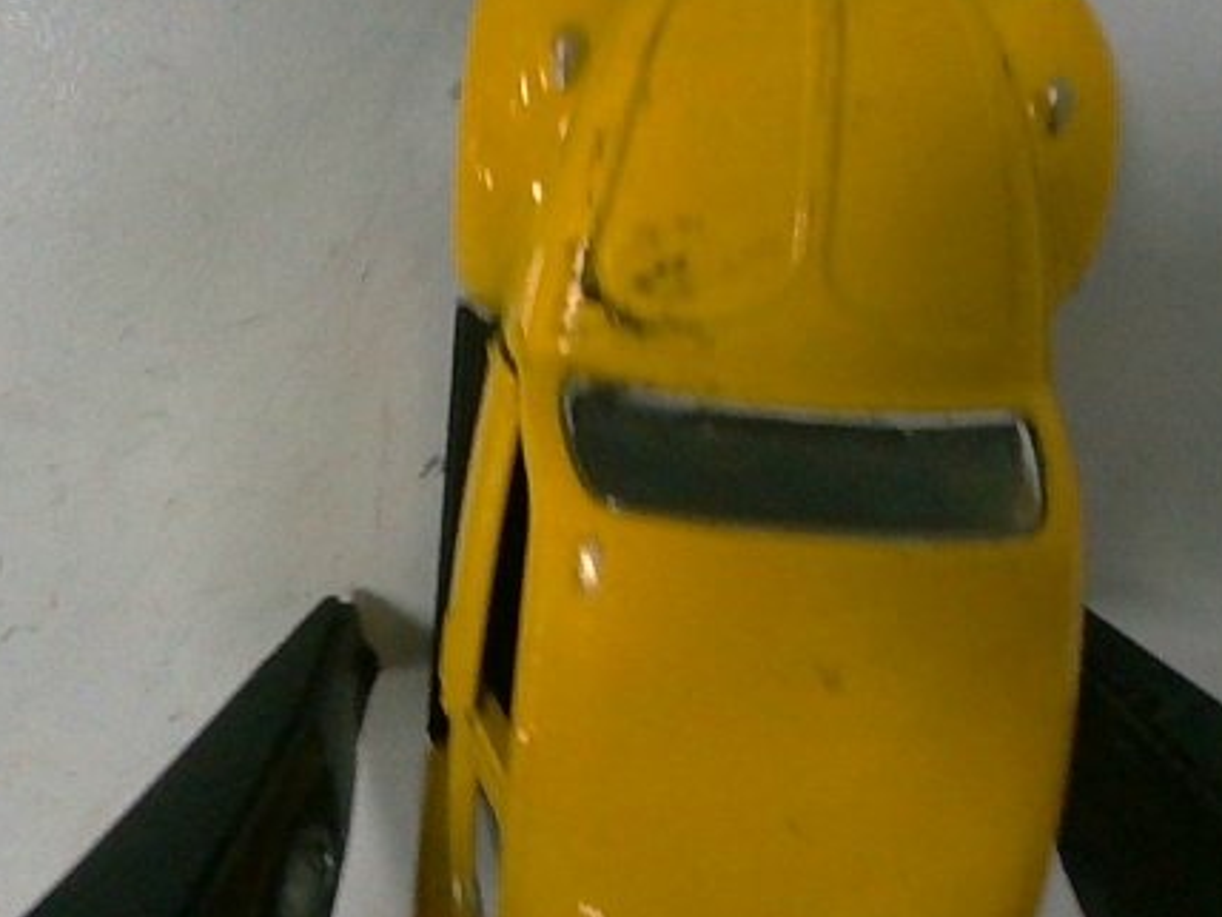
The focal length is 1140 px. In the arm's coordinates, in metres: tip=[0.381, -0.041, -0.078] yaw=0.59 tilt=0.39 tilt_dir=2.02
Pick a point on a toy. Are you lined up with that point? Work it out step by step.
Toy: at (790, 152)
Where the gripper would land: (622, 618)
Error right in the image: about 0.006 m
Error up in the image: about 0.039 m
Image right, in the arm's axes = (cos(yaw), sin(yaw)) = (cos(0.59), sin(0.59)) = (0.831, 0.556)
Image up, in the arm's axes = (-sin(yaw), cos(yaw)) = (-0.556, 0.831)
Move = error right * image right + error up * image up = 0.006 * (0.831, 0.556) + 0.039 * (-0.556, 0.831) = (-0.017, 0.036) m
Target = tip + move = (0.381, -0.041) + (-0.017, 0.036) = (0.364, -0.005) m
Distance to move = sqrt((-0.017)^2 + 0.036^2) = 0.040 m
Lined up (within 0.02 m)? 0.040 >= 0.02, so no
